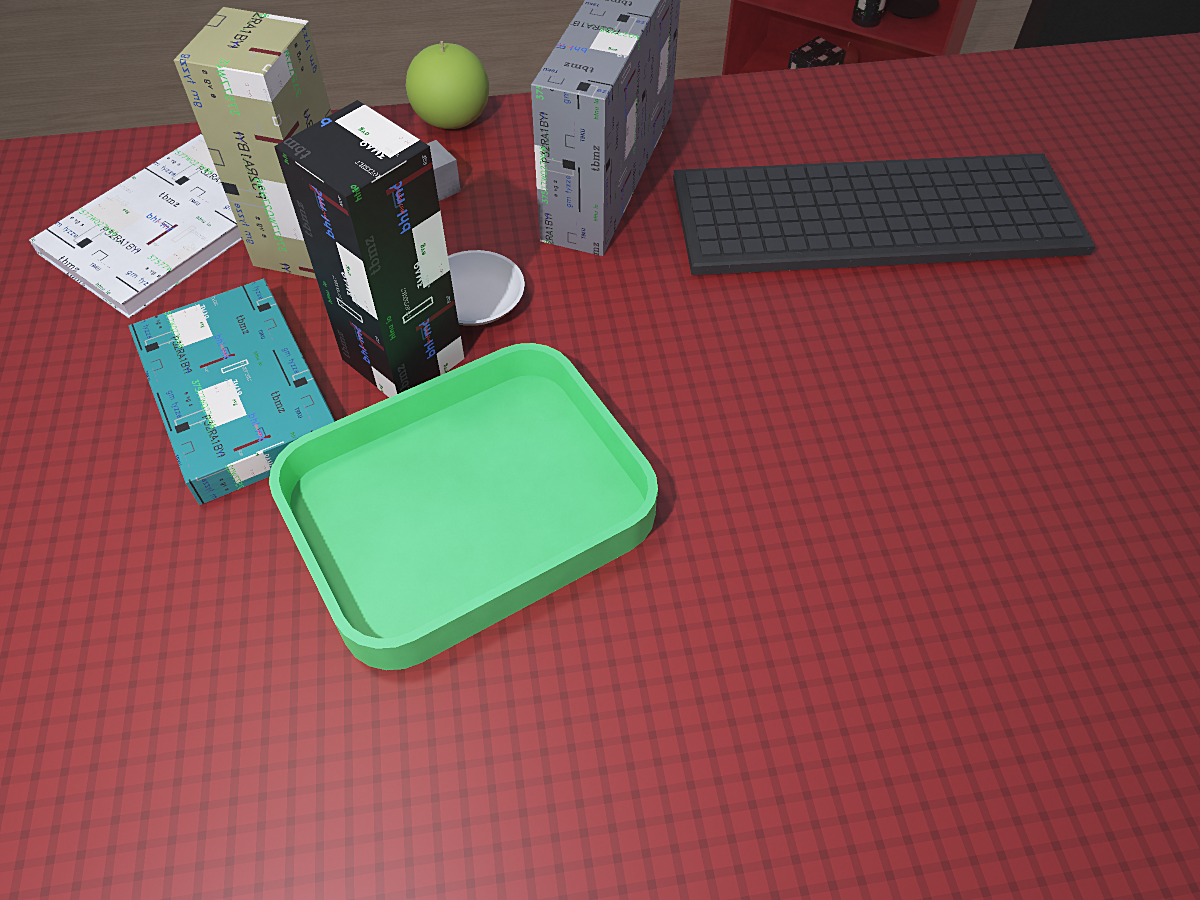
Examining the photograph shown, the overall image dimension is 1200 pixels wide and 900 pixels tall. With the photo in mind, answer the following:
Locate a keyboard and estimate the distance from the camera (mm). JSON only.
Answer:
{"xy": [876, 214], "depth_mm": 858}

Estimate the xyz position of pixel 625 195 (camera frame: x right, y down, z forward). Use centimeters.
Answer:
(2.3, -23.1, 86.9)

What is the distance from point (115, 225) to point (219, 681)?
45.2 centimetres

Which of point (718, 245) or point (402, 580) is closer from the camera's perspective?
point (402, 580)

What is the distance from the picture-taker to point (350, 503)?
27.22 inches

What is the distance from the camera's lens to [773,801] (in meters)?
0.574

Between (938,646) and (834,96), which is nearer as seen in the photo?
(938,646)

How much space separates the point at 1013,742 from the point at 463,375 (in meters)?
0.452

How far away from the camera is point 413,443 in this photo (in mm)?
723

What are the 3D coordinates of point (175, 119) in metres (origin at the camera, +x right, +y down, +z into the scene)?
(-1.078, -0.839, 2.430)

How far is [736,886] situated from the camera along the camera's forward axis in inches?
21.50

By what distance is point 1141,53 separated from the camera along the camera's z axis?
1040 mm

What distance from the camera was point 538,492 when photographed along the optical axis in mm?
698

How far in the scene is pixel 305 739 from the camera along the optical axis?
1.948 ft

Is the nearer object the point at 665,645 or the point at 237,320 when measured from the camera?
the point at 665,645

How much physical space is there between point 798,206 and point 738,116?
161 mm

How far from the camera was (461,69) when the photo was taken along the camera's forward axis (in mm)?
898

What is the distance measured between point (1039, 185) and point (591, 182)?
1.392ft
